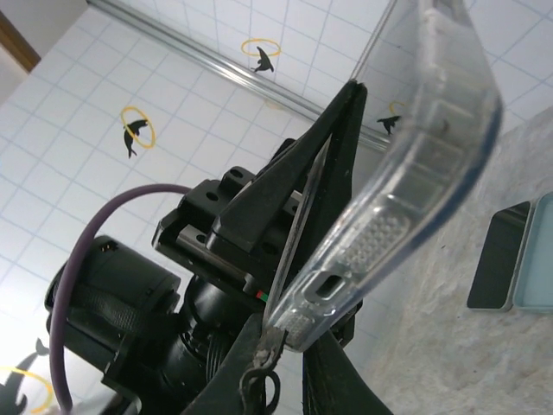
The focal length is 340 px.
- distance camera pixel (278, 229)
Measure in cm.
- 15.5 centimetres
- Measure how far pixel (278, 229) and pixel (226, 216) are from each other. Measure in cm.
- 2.9 centimetres
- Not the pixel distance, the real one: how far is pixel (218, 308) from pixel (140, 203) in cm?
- 62.9 centimetres
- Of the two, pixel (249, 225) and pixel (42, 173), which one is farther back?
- Pixel (42, 173)
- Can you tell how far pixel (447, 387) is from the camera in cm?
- 40.6 centimetres
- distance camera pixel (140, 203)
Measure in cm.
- 72.9 centimetres
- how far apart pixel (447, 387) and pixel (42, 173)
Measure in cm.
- 82.9 centimetres
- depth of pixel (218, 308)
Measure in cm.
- 16.5 centimetres
